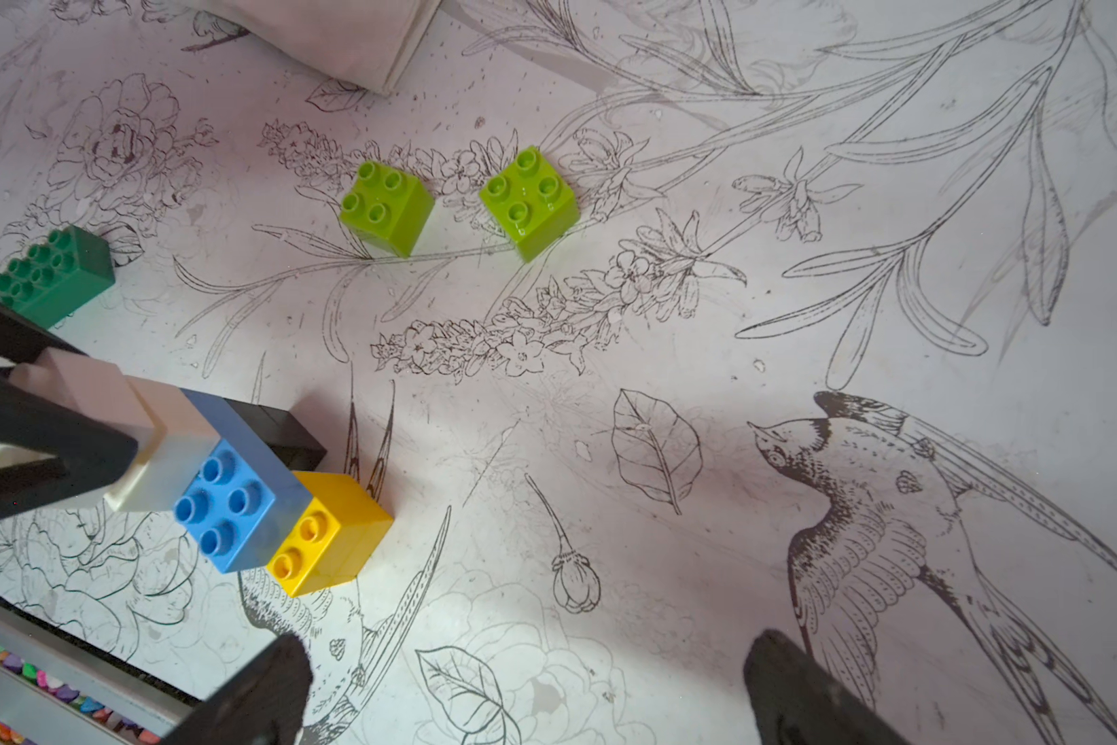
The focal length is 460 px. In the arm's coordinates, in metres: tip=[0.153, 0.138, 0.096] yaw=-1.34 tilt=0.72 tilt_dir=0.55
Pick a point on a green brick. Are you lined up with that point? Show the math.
Green brick: pixel (55, 274)
Spot straight below the gripper: (590, 588)
Gap right in the image ≈ -0.301 m
Gap up in the image ≈ 0.149 m
Image right, in the arm's axes = (cos(yaw), sin(yaw)) = (cos(-1.34), sin(-1.34)) = (0.229, -0.973)
Image up, in the arm's axes = (-sin(yaw), cos(yaw)) = (0.973, 0.229)
Move = gap right × image right + gap up × image up = -0.301 × (0.229, -0.973) + 0.149 × (0.973, 0.229) = (0.076, 0.327) m
Target = tip + move = (0.153, 0.138) + (0.076, 0.327) = (0.229, 0.465) m
Distance to move = √(0.076² + 0.327²) = 0.336 m
Lined up (within 0.02 m)? 0.336 ≥ 0.02, so no
